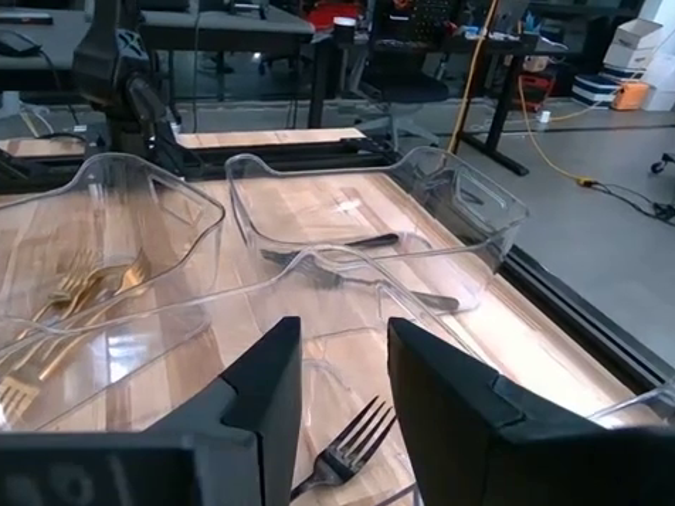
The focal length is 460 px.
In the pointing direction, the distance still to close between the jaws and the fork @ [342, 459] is 14.0 cm.
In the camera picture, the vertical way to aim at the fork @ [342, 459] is down.
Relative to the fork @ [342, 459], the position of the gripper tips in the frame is higher.
